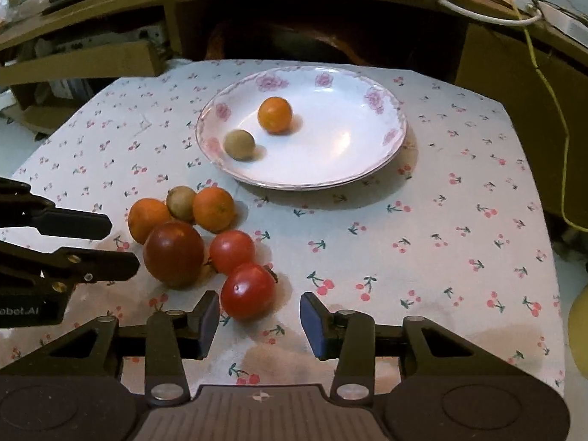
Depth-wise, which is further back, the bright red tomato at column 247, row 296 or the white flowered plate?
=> The white flowered plate.
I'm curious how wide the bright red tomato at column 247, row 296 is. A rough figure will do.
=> 3 cm.
